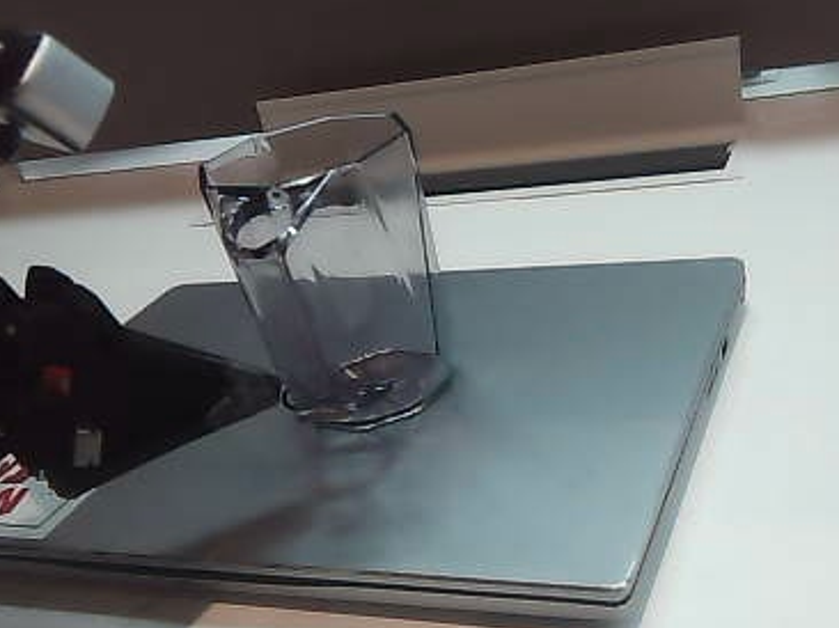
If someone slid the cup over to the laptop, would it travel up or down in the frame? Down.
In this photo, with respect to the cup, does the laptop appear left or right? Right.
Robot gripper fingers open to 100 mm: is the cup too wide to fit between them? Nope.
